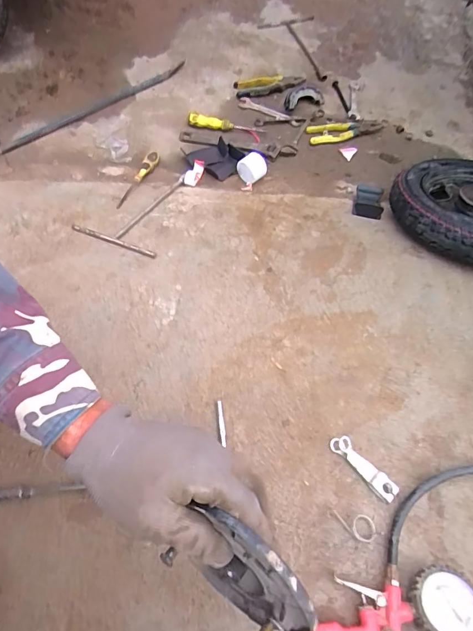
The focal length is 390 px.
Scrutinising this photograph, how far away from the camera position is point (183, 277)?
0.699m

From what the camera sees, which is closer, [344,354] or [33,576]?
[33,576]

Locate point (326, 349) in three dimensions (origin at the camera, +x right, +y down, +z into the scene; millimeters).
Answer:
(140, 53, 613)

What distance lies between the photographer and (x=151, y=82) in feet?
3.359

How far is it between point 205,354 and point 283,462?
19.4 cm

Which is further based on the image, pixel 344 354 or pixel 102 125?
pixel 102 125

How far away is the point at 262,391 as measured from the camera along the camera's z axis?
570 mm

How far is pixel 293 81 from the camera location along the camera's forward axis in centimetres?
100.3

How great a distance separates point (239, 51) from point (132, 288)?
832 millimetres

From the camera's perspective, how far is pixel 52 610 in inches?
16.49

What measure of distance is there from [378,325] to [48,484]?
526 millimetres

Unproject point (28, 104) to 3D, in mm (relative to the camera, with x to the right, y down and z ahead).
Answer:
(-534, -541, 986)

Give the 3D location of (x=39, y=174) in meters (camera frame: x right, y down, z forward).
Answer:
(-0.459, -0.328, 0.898)

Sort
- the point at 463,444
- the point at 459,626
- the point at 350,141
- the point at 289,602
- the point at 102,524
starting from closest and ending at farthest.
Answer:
the point at 289,602 → the point at 459,626 → the point at 102,524 → the point at 463,444 → the point at 350,141

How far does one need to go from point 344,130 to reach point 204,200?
0.424m

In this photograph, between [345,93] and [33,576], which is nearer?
[33,576]

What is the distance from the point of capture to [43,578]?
43.0cm

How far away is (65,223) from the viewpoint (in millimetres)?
770

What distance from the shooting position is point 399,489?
49.5cm

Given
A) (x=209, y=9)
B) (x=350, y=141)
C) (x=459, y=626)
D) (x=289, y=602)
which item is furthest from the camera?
(x=209, y=9)

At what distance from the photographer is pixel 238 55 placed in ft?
3.541

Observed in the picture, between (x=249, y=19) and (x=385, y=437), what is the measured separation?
3.920 feet

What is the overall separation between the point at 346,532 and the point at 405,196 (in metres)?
0.585
